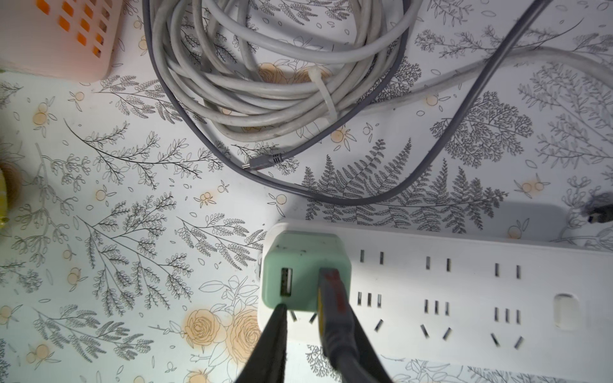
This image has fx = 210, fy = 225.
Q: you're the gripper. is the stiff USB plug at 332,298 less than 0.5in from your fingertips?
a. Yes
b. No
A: b
